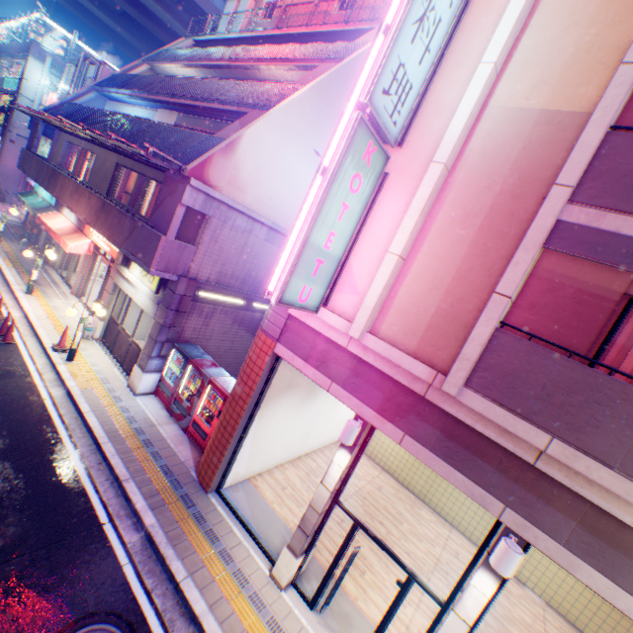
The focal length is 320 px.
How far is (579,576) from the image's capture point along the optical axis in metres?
4.29

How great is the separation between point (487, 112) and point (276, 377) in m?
7.14

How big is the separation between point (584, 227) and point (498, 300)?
1.48 metres

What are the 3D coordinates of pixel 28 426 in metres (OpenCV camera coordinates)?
(-7.34, 2.81, 8.05)

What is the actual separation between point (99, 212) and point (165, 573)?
38.8 ft

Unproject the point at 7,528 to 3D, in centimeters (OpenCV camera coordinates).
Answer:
(-573, 393, 586)

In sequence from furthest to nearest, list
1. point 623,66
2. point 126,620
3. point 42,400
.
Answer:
point 42,400
point 126,620
point 623,66

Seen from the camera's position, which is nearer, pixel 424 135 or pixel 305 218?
pixel 305 218

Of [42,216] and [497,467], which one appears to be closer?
[497,467]

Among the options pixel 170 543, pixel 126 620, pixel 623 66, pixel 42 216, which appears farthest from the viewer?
pixel 42 216

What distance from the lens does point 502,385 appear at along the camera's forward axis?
4.85 meters

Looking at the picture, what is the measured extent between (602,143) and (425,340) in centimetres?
379

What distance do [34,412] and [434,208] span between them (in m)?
11.2

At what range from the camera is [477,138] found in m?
5.64

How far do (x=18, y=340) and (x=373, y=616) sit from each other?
45.0 feet

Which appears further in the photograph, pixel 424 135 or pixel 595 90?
pixel 424 135

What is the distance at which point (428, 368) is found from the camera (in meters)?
5.48

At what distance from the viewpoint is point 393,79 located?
5.26 metres

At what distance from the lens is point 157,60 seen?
19859 mm

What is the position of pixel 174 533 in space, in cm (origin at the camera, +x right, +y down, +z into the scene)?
(-310, 475, 692)

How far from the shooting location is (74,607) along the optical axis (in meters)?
5.25

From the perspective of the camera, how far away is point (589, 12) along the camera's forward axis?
494 cm

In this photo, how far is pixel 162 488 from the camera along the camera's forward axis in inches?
309
